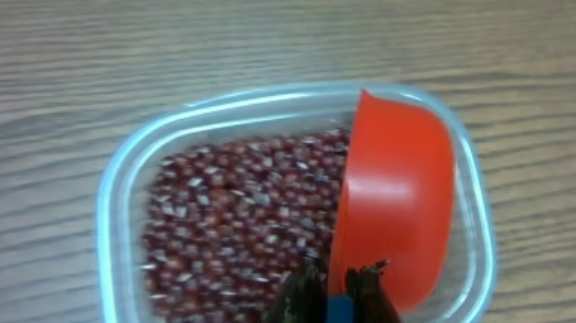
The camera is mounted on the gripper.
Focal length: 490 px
Query: From the camera, how far is the surface at 357,169, in centimetres?
Result: Roughly 12.2 centimetres.
Query: what's the gap in depth from the surface at 399,244 to the surface at 238,286
Answer in centimetres.
Result: Roughly 10.4 centimetres.
Query: The surface at 552,173 is how far from the camera, in centimetres?
Result: Roughly 27.9 centimetres.
Query: Let me know the depth of the surface at 167,93. Answer in centimetres.
Result: Roughly 28.0 centimetres.
Query: The surface at 552,173 from the surface at 167,93, distance, in centimetres?
Result: Roughly 23.0 centimetres.
